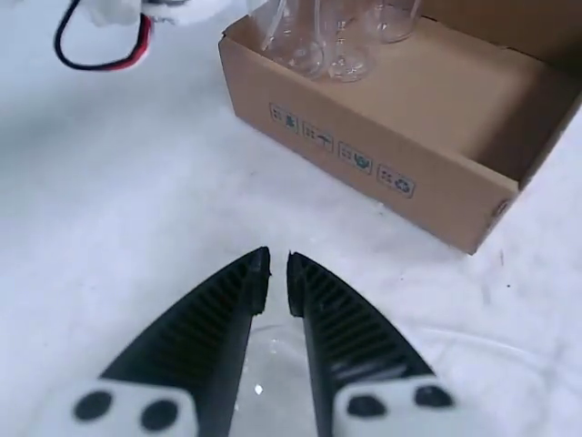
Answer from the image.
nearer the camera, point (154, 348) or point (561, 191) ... point (154, 348)
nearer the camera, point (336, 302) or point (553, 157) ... point (336, 302)
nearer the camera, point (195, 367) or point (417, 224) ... point (195, 367)
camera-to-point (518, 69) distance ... 29 centimeters
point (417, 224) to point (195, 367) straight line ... 17 centimeters
